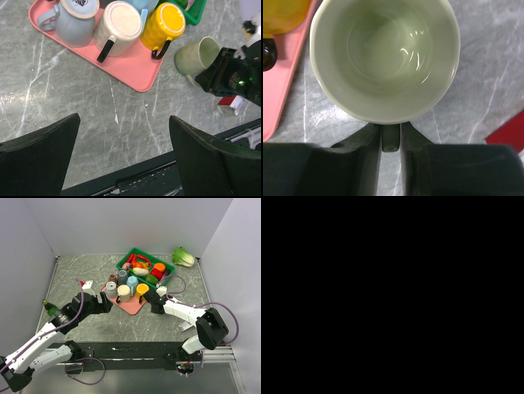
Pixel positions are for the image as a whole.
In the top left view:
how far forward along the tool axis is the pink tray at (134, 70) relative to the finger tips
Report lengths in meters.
0.232 metres.
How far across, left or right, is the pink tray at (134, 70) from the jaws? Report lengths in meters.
Right 0.015 metres.
